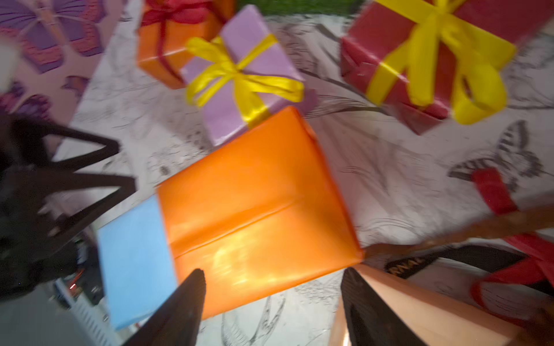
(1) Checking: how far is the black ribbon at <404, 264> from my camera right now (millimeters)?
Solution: 227
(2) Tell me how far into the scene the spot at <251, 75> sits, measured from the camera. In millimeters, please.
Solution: 241
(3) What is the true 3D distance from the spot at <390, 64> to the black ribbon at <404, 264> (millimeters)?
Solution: 208
